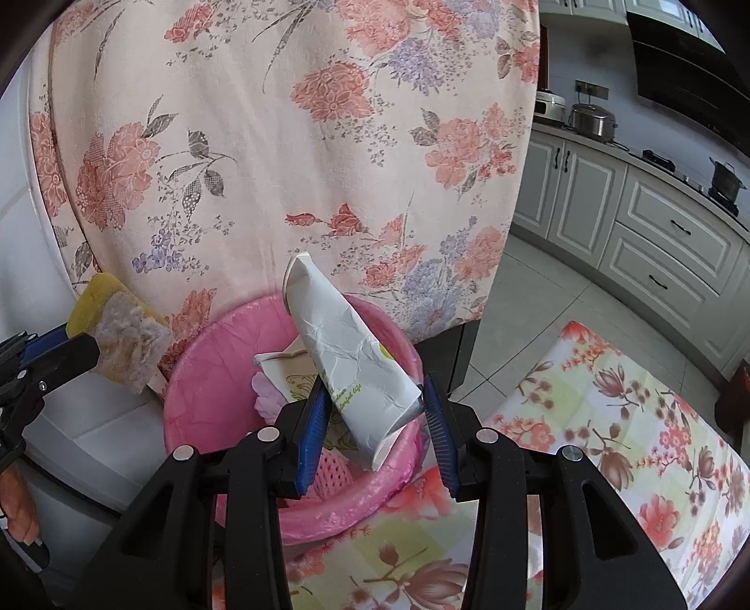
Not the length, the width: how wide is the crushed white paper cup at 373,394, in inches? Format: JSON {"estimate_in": 1.0}
